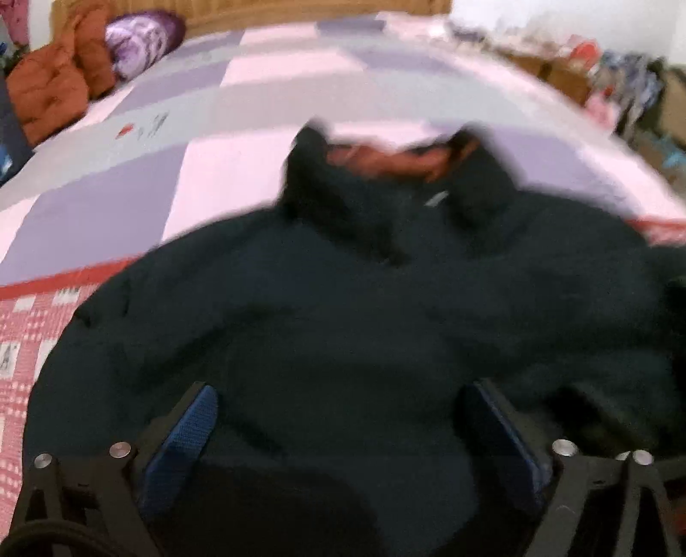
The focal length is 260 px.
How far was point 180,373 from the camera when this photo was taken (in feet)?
0.359

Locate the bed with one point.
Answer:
[129, 206]

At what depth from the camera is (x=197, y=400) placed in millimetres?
84

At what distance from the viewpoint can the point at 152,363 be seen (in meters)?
0.107

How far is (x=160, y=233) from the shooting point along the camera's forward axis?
18.2 cm
